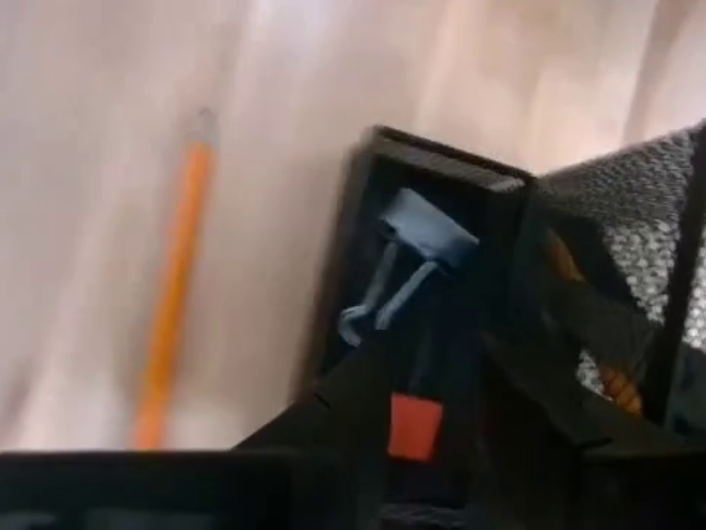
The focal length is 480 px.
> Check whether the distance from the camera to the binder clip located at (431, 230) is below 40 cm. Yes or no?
Yes.
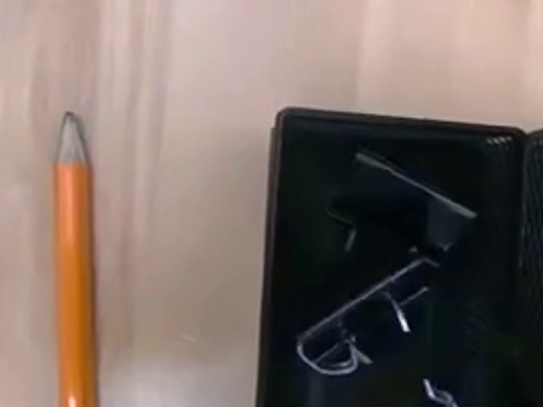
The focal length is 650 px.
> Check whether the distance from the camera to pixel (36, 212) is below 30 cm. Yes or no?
Yes.
